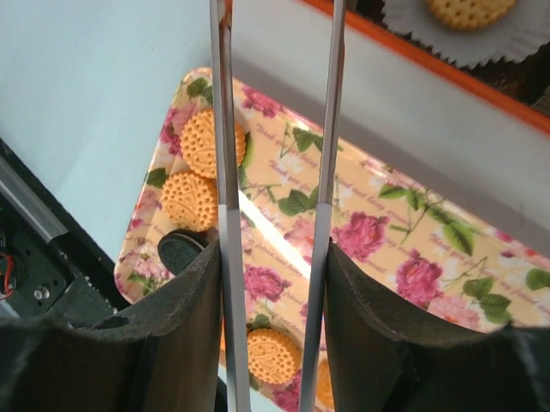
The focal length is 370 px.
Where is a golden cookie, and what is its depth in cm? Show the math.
Pixel: (188, 189)
Opposite edges: (189, 171), (189, 228)
Size in pixels = 228 − 171 = 57 px
Actual size ≈ 4.4 cm
Depth = focal length × actual size ÷ size in pixels = 370 × 4.4 ÷ 57 = 28.6 cm
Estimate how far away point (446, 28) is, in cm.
19.1
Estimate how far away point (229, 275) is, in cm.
12.1
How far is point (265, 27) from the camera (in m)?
0.237
